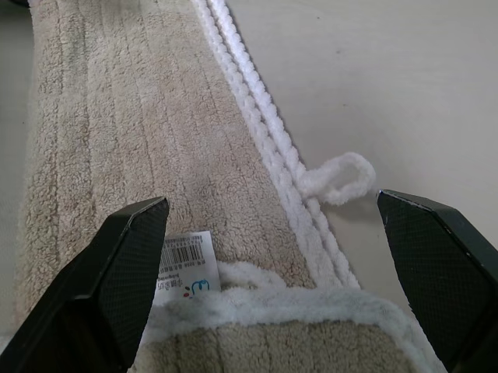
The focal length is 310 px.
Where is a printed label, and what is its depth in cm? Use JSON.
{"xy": [187, 260], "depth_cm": 10.8}
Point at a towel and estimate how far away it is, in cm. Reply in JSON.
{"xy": [116, 116], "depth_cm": 15.1}
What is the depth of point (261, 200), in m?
0.130
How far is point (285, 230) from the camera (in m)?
0.122
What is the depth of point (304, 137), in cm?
15.8
